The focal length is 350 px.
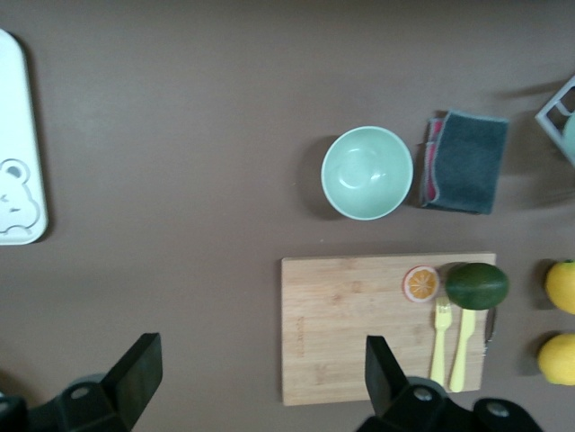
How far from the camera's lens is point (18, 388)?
1.657 feet

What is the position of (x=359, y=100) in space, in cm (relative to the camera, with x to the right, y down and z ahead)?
(9.7, -16.3, 48.2)

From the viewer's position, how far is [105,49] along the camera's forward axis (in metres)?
0.439

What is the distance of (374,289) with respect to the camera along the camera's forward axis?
1.705 ft

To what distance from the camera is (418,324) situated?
21.17 inches

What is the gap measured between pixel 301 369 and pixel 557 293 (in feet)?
1.354

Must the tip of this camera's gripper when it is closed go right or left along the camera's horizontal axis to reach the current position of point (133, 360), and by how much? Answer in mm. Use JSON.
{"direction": "left", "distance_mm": 46}

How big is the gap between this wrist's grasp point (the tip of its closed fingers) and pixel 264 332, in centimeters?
38.4

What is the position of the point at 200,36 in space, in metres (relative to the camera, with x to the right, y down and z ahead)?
(-0.115, -0.235, 0.448)

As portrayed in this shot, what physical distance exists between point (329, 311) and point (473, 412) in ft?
1.409

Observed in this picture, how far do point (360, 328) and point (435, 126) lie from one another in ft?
1.040

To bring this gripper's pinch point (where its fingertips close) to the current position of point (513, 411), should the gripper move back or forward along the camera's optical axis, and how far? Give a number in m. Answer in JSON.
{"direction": "back", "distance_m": 0.070}

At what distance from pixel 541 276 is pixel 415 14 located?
17.82 inches

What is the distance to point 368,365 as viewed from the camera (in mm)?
141

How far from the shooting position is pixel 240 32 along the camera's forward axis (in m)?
0.452

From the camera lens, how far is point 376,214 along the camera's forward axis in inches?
18.18

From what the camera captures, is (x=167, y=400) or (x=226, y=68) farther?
(x=167, y=400)

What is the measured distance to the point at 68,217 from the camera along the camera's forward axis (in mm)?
471

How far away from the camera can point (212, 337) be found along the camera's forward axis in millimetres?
522

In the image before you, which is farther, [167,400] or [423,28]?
[167,400]

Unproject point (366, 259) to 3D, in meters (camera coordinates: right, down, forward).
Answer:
(0.112, 0.062, 0.512)

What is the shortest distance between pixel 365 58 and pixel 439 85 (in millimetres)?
115

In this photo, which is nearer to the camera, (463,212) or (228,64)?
(228,64)

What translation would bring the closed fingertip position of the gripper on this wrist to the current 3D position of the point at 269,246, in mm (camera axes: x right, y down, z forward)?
(-19, -18, 342)

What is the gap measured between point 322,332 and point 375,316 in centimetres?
8.3
